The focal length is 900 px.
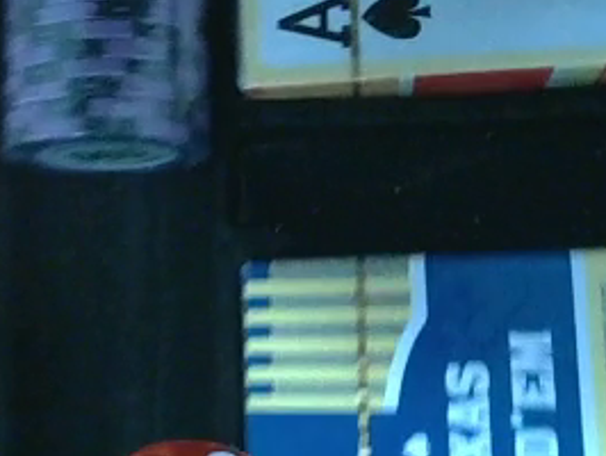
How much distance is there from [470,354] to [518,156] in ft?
0.13

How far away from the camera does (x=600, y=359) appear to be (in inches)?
6.18

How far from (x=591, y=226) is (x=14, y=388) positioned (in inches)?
4.41

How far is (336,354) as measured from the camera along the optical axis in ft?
0.53

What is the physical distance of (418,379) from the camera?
15.9cm

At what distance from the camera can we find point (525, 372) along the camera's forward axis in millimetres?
158

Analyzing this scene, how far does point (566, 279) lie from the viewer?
15.9 centimetres

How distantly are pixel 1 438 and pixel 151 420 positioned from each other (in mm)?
29

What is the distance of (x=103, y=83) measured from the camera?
0.15 m

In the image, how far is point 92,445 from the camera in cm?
17.0

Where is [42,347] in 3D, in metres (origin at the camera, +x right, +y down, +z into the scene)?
(-0.052, 0.024, 0.172)

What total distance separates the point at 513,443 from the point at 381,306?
0.103 ft

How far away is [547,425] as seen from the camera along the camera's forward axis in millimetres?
156

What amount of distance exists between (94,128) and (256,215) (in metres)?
0.04

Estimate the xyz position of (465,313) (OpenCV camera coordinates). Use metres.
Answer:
(0.028, 0.015, 0.160)

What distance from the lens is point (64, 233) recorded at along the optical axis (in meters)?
0.17

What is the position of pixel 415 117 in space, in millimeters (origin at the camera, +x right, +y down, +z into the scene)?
(21, -21, 174)
